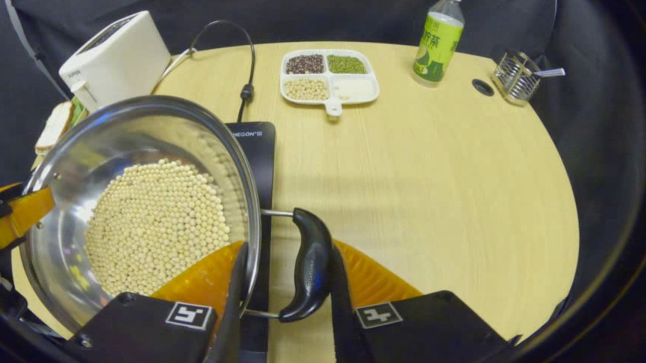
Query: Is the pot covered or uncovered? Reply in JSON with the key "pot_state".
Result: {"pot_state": "uncovered"}
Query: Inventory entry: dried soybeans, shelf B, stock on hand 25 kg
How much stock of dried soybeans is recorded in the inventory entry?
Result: The entry records 25 kg of dried soybeans in stock.
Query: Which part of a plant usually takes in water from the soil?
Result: The roots
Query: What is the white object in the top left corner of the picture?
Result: It is a white toaster.
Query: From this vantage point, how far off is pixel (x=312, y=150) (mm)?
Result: Maybe 318 mm.
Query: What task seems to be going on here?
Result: Handling a pot of dried beans
